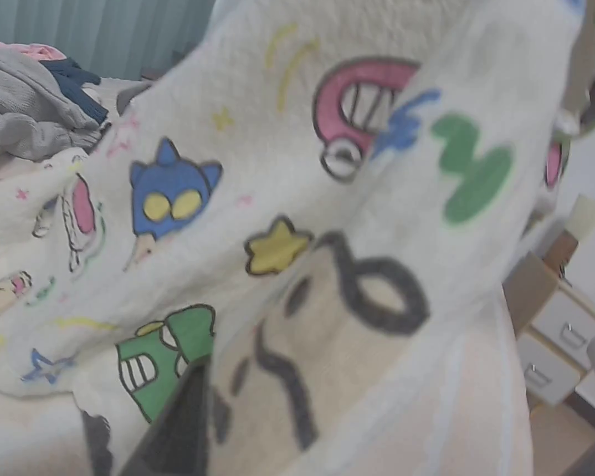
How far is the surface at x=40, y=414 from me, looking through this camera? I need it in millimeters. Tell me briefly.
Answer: The surface at x=40, y=414 sits about 83 mm away.
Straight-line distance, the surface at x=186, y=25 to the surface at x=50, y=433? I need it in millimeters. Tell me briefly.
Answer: Roughly 1913 mm.
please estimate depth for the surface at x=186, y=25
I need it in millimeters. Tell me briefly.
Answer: The depth is 1340 mm.
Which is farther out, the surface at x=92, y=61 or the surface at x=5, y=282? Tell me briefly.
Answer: The surface at x=92, y=61 is farther.
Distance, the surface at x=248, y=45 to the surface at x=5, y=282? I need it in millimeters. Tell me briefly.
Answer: It comes to 184 mm.
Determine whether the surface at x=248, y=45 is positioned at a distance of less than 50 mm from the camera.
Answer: no
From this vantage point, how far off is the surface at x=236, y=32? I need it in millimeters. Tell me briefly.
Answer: Estimated at 81 mm.
